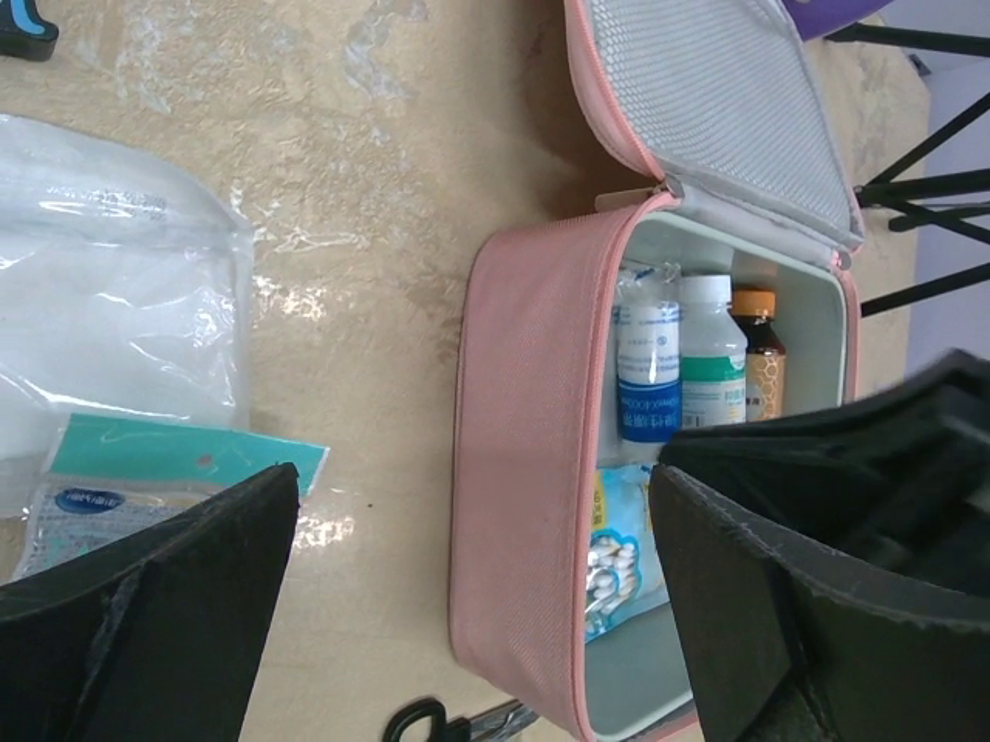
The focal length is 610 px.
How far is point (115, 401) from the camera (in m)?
0.173
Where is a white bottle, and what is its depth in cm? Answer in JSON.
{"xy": [713, 340], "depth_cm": 35.2}
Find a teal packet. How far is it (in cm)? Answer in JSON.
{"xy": [624, 586], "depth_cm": 33.1}
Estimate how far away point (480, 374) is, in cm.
26.1
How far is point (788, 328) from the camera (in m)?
0.410
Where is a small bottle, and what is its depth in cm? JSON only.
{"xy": [754, 305], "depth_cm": 38.7}
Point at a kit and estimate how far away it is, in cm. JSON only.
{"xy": [699, 93], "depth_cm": 28.2}
